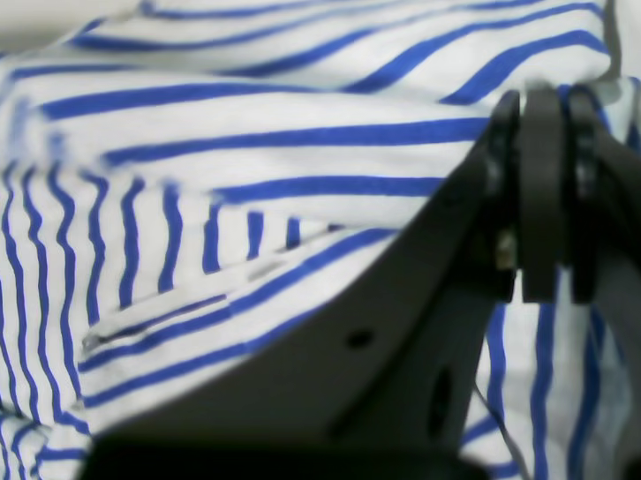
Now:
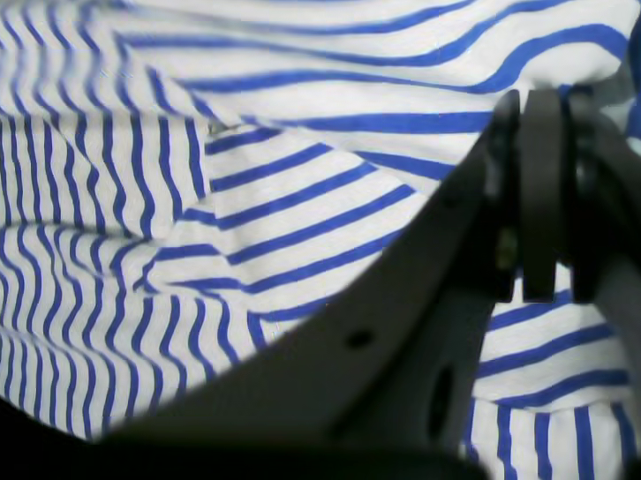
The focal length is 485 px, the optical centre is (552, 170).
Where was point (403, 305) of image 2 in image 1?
on the gripper
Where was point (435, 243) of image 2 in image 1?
on the gripper
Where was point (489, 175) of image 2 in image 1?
on the gripper
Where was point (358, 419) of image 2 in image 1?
on the gripper
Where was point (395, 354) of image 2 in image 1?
on the gripper
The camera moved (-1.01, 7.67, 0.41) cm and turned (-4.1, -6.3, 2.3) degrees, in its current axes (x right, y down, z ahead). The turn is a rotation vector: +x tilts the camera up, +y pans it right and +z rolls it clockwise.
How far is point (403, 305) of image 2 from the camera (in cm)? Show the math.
In image 1: it moves with the camera, so can't triangulate
Estimated depth ≈ 6.3 cm
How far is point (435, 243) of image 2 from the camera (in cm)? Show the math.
In image 1: it moves with the camera, so can't triangulate
Estimated depth ≈ 7.4 cm
